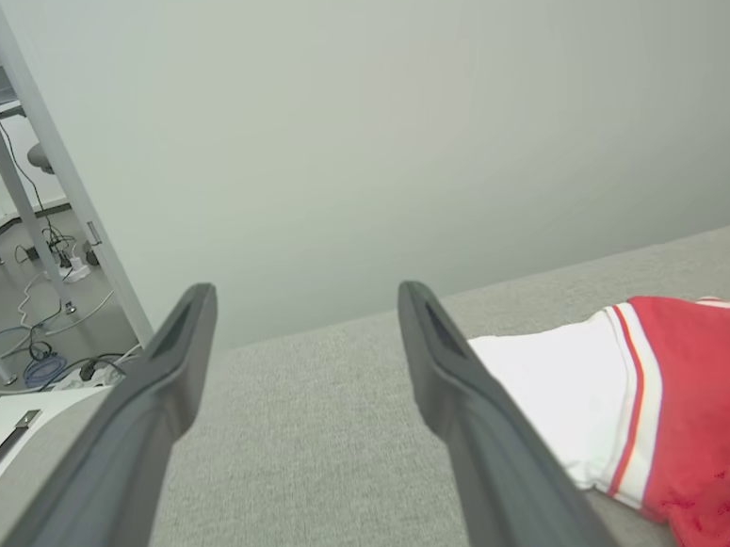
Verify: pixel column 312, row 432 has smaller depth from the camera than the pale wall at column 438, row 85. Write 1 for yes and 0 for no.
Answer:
1
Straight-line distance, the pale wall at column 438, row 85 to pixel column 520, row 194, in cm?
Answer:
19.0cm
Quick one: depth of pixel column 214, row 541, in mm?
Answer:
250mm
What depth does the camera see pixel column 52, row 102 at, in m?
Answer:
0.494m
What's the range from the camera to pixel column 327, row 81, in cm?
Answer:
54.3cm
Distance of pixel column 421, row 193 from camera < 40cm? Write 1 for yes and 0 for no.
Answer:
0
